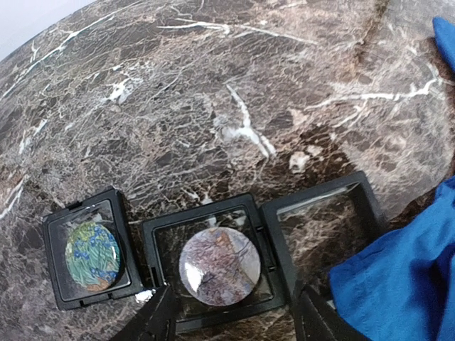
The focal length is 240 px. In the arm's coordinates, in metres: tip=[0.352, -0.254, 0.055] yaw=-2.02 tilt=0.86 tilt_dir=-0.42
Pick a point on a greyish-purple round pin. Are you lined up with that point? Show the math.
Greyish-purple round pin: at (217, 265)
Spot straight below the gripper: (232, 294)
Error right in the picture ≈ -0.008 m
Error up in the picture ≈ 0.016 m
Picture right, in the arm's axes = (cos(yaw), sin(yaw)) = (cos(-2.02), sin(-2.02)) = (-0.434, -0.901)
Picture up, in the arm's axes = (-sin(yaw), cos(yaw)) = (0.901, -0.434)
Move = error right * picture right + error up * picture up = -0.008 * (-0.434, -0.901) + 0.016 * (0.901, -0.434) = (0.018, 0.000) m
Goal = tip + move = (0.352, -0.254) + (0.018, 0.000) = (0.370, -0.254) m
Distance to move = sqrt(0.018^2 + 0.000^2) = 0.018 m
Lined up (within 0.02 m)? 0.018 < 0.02, so yes
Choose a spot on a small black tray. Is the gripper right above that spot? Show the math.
Small black tray: at (160, 241)
Spot straight below the gripper: (232, 294)
Error right in the picture ≈ -0.044 m
Error up in the picture ≈ 0.031 m
Picture right, in the arm's axes = (cos(yaw), sin(yaw)) = (cos(-2.02), sin(-2.02)) = (-0.434, -0.901)
Picture up, in the arm's axes = (-sin(yaw), cos(yaw)) = (0.901, -0.434)
Move = error right * picture right + error up * picture up = -0.044 * (-0.434, -0.901) + 0.031 * (0.901, -0.434) = (0.047, 0.026) m
Goal = tip + move = (0.352, -0.254) + (0.047, 0.026) = (0.399, -0.228) m
Distance to move = sqrt(0.047^2 + 0.026^2) = 0.054 m
Lined up (within 0.02 m)? 0.054 >= 0.02, so no
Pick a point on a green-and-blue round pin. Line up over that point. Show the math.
Green-and-blue round pin: at (92, 254)
Spot straight below the gripper: (232, 294)
Error right in the picture ≈ -0.086 m
Error up in the picture ≈ 0.019 m
Picture right, in the arm's axes = (cos(yaw), sin(yaw)) = (cos(-2.02), sin(-2.02)) = (-0.434, -0.901)
Picture up, in the arm's axes = (-sin(yaw), cos(yaw)) = (0.901, -0.434)
Move = error right * picture right + error up * picture up = -0.086 * (-0.434, -0.901) + 0.019 * (0.901, -0.434) = (0.054, 0.069) m
Goal = tip + move = (0.352, -0.254) + (0.054, 0.069) = (0.406, -0.185) m
Distance to move = sqrt(0.054^2 + 0.069^2) = 0.088 m
Lined up before the move (within 0.02 m)? 0.088 >= 0.02, so no
